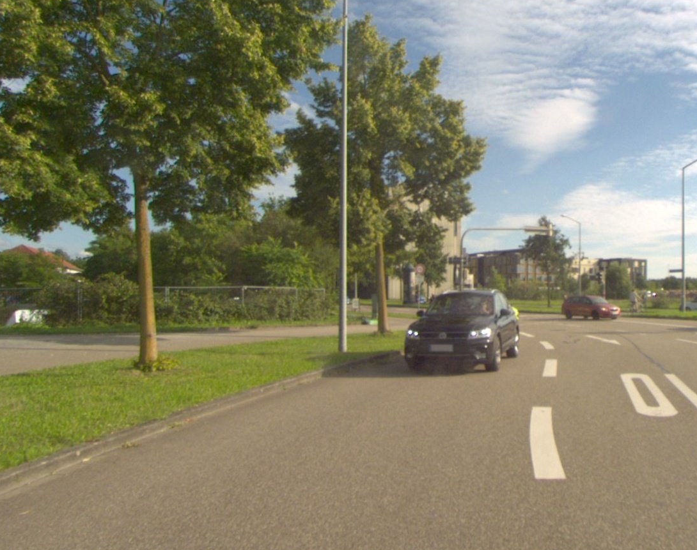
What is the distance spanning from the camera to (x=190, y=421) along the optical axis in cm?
783

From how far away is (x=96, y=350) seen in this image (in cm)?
1691

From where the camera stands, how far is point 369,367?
44.0 ft

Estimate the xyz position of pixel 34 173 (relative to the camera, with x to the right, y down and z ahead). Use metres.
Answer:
(-3.95, -1.31, 8.65)

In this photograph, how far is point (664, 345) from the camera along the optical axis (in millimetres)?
16383

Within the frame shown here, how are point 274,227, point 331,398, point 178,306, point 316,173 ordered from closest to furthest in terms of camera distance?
point 331,398, point 316,173, point 178,306, point 274,227

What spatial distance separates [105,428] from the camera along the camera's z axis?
750 centimetres

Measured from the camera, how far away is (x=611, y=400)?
27.1 ft

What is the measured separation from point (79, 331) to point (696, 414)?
21.0m

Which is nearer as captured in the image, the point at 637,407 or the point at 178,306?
the point at 637,407

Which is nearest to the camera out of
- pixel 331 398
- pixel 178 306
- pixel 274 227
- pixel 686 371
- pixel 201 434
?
pixel 201 434

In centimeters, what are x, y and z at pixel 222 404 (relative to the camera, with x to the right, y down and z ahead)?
(-168, 187, 882)

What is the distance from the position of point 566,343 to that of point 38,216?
49.5 ft

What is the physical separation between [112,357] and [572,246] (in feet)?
190

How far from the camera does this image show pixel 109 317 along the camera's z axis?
28137mm

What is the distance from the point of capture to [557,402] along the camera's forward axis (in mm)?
8294

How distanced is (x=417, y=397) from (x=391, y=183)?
13425mm

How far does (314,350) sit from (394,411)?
877cm

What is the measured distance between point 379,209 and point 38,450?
47.1 feet

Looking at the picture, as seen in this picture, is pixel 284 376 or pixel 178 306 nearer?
pixel 284 376

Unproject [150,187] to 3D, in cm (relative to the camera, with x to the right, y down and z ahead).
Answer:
(-374, -173, 1272)

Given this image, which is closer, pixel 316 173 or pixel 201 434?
pixel 201 434

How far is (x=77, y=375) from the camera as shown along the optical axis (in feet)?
39.9
